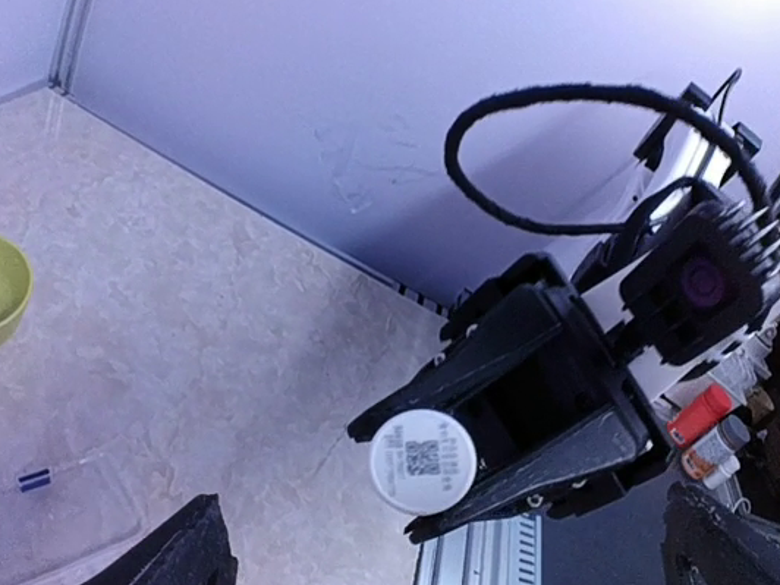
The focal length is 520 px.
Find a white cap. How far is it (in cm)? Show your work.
Location: (424, 458)
Opposite edges: (384, 424), (459, 499)
Size in pixels = sqrt((459 - 384)^2 + (499 - 424)^2) = 106 px
Actual size: about 2.5 cm
Distance = focal length * actual size / size in pixels = 520 * 2.5 / 106 = 12.3 cm
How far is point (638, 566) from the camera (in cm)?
50.3
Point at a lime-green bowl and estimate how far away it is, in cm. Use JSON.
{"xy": [0, 269], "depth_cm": 33.8}
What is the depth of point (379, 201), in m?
0.71
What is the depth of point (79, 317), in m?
0.39
